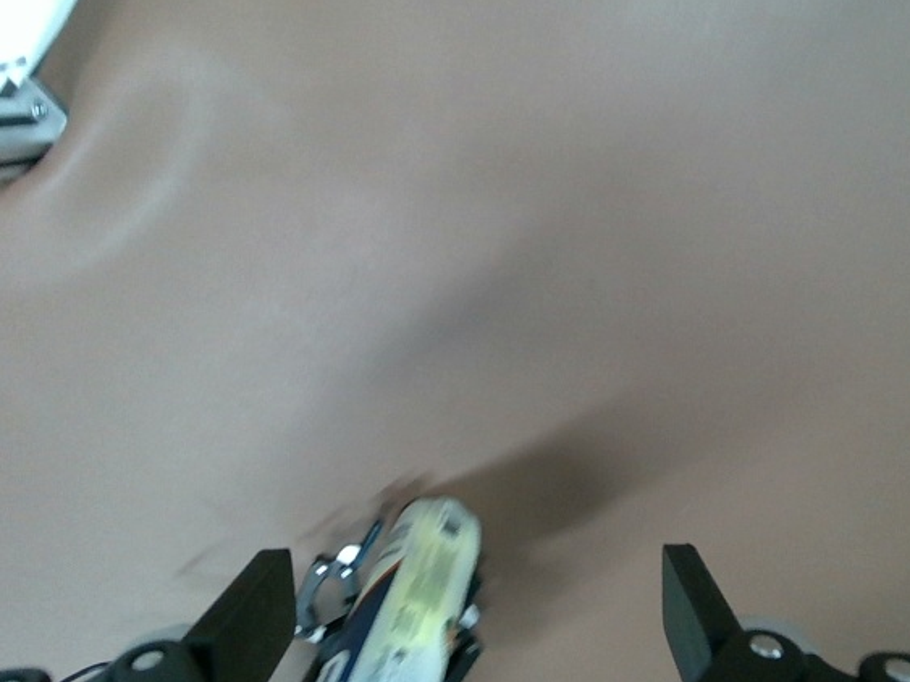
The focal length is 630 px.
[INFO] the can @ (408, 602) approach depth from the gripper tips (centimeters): 22
